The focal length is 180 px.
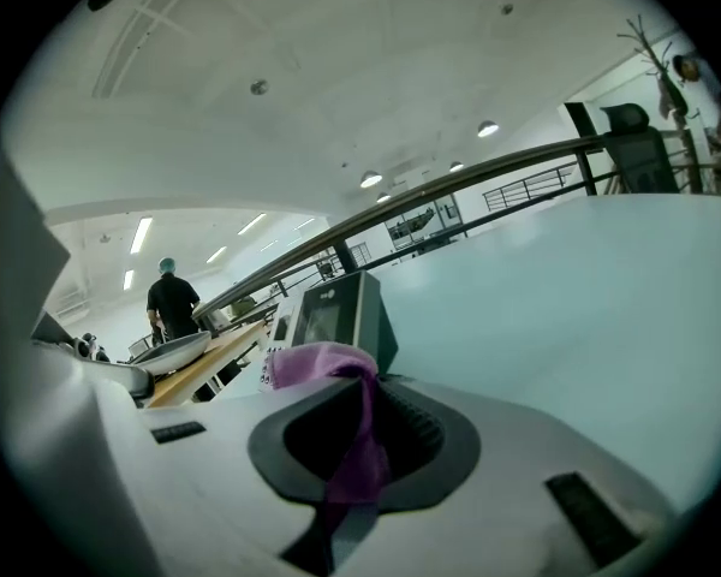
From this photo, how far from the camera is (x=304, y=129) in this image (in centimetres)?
257.2

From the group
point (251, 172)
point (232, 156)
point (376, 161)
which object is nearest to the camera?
point (232, 156)

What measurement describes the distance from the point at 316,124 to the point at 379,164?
259.1 cm

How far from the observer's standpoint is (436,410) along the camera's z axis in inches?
2.57

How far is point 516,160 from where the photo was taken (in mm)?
526

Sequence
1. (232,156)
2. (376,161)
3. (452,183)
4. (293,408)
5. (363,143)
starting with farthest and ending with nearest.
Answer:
(376,161) > (363,143) > (232,156) > (452,183) > (293,408)

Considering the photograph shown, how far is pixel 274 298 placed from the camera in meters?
2.56

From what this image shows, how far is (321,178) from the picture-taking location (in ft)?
14.08

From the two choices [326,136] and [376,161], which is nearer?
[326,136]

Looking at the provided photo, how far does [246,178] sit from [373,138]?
306.1 centimetres

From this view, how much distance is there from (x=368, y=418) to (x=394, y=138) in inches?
213.17

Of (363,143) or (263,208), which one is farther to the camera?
(363,143)

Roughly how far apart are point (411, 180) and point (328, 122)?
4070 millimetres

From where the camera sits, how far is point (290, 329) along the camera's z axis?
0.654ft

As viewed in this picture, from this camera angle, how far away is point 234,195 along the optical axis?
6.906ft

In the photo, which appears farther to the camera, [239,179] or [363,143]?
[363,143]

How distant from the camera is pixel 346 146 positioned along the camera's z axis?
3.50 metres

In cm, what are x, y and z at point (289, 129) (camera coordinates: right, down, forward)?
(-127.3, -276.4, 241.0)

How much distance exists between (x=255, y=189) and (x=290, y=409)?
3.36 m

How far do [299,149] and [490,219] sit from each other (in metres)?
3.86

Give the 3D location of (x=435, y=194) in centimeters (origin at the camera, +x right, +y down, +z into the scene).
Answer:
(31.4, -39.6, 67.1)

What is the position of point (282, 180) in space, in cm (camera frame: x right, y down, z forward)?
(-153.4, -209.7, 307.9)

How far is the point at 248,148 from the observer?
2.18m
